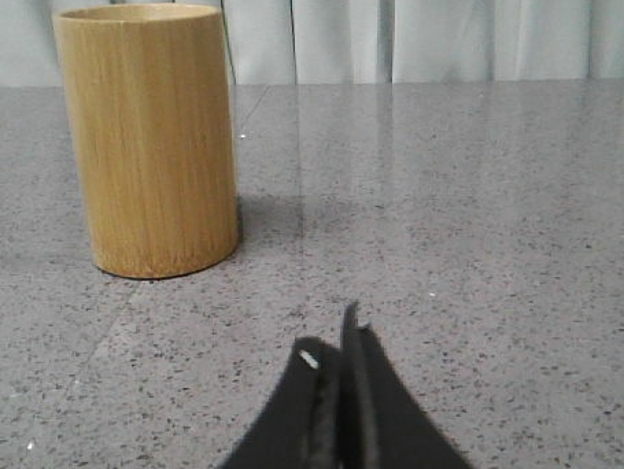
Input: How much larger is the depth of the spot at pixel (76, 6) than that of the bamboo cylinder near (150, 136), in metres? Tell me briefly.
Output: Approximately 0.414 meters.
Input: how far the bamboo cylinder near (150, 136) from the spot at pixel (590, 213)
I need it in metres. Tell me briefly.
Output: It's about 0.264 meters.
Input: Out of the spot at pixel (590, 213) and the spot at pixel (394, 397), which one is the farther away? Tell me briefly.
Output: The more distant is the spot at pixel (590, 213).
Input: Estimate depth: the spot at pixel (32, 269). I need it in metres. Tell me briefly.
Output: Maybe 0.370 meters.
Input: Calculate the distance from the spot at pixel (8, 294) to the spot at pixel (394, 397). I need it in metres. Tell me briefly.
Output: Around 0.302 meters, point to point.
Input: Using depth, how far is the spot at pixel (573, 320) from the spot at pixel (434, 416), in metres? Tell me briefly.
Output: My estimate is 0.094 meters.
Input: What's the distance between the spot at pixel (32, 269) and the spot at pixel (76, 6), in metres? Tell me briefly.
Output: Roughly 0.466 meters.
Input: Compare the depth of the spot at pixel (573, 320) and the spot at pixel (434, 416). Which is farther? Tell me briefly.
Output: My answer is the spot at pixel (573, 320).
